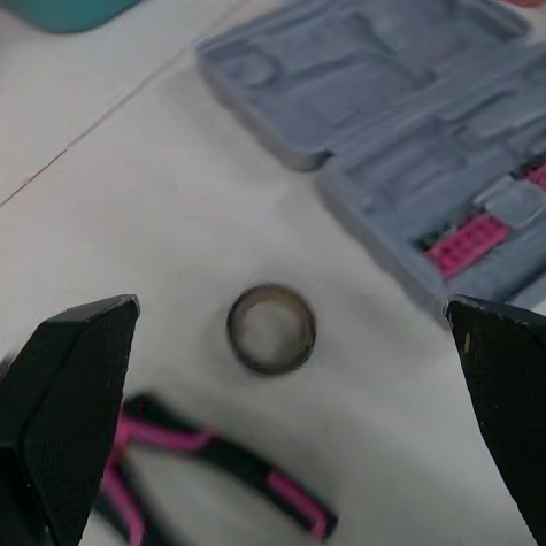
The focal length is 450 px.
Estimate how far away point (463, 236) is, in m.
0.227
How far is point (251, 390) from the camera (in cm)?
20.6
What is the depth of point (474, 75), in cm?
28.6
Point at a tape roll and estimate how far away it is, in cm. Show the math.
Pixel: (273, 329)
Edges: (239, 297), (304, 362)
Size in the image = sqrt((304 - 239)**2 + (362 - 297)**2) = 92 px
Real size ~ 4.5 cm
Depth = focal length * real size / size in the image = 450 * 4.5 / 92 = 22.0 cm
